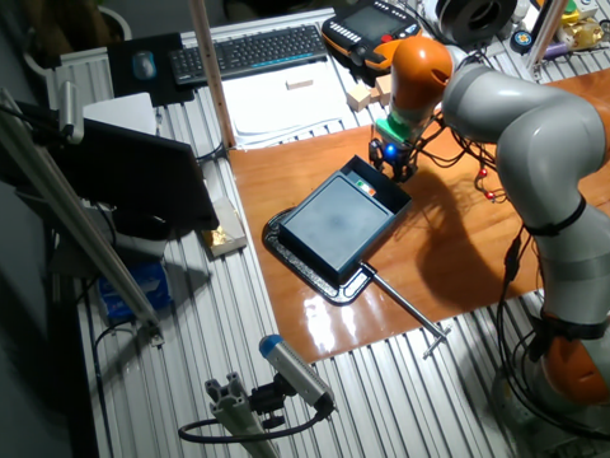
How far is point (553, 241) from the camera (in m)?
0.930
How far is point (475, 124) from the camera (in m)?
1.021
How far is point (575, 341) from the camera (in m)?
0.945
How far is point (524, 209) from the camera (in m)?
0.919
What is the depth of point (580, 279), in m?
0.932
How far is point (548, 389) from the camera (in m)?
0.987
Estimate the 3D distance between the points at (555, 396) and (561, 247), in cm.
25.8
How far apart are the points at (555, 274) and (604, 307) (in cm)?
9.2
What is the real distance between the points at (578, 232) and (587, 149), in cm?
12.9
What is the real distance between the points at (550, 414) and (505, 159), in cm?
56.1
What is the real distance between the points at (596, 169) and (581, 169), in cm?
4.5
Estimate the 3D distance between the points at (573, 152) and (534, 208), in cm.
10.3
